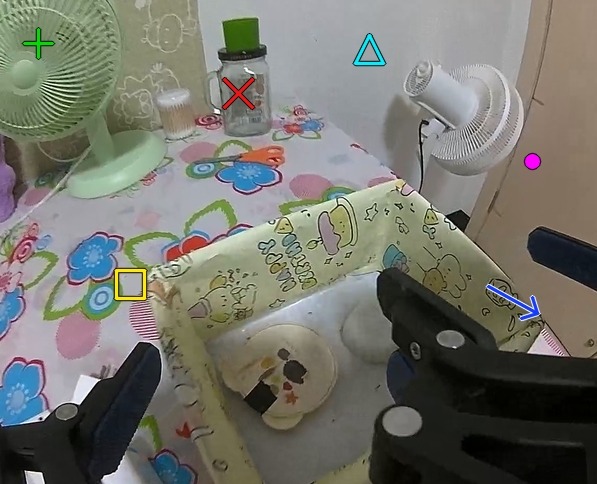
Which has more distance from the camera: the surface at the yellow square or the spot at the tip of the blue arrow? surface at the yellow square
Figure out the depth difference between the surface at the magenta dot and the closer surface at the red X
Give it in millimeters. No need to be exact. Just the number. 477
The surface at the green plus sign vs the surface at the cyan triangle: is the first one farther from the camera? No
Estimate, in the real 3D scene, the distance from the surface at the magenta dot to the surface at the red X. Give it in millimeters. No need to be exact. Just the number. 1049
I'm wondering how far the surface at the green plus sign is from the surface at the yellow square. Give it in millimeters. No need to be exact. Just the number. 277
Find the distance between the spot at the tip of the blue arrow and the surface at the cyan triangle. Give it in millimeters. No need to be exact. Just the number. 663
